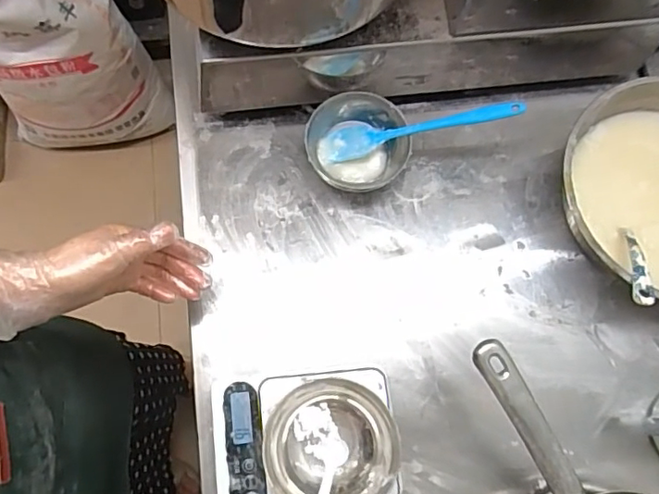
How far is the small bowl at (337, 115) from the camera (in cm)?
60.2
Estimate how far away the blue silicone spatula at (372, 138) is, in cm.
57.5
